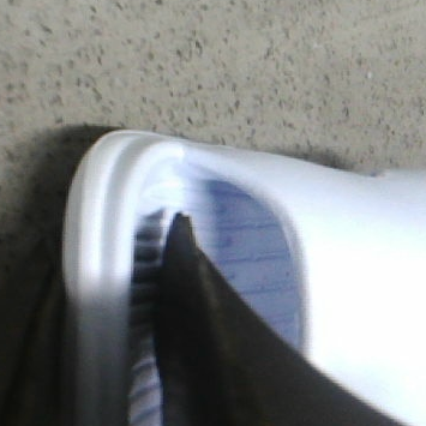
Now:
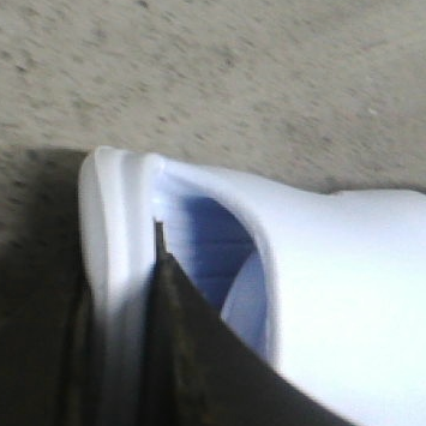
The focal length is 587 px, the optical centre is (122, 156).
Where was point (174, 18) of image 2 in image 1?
[389, 81]
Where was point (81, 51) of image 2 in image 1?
[337, 129]
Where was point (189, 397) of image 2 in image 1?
on the gripper
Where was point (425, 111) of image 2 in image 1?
out of view
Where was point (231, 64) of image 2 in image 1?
[425, 112]
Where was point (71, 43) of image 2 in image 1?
[331, 125]
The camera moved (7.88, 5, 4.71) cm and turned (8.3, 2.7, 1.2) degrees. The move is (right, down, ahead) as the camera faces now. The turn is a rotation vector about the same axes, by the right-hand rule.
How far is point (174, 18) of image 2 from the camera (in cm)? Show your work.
In image 1: (389, 81)
Lens distortion: small
Without the rotation = (389, 81) rotated by (-8.3, -2.7, -1.2) degrees = (353, 162)
Disparity in x = 353 - 174 = 179 px
Pixels from centre = 353 - 122 = 231 px
Depth = (focal length × move right - pixels from centre × move ahead) / disparity = (587 × 7.88 - 231 × 4.71) / 179 = (4625.56 - 1088.01) / 179 = 3537.55 / 179 = 19.8 cm
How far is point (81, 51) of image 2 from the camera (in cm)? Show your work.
In image 1: (337, 129)
Lens distortion: small
Without the rotation = (337, 129) rotated by (-8.3, -2.7, -1.2) degrees = (307, 210)
Disparity in x = 307 - 81 = 226 px
Pixels from centre = 307 - 122 = 185 px
Depth = (focal length × move right - pixels from centre × move ahead) / disparity = (587 × 7.88 - 185 × 4.71) / 226 = (4625.56 - 871.35) / 226 = 3754.21 / 226 = 16.6 cm
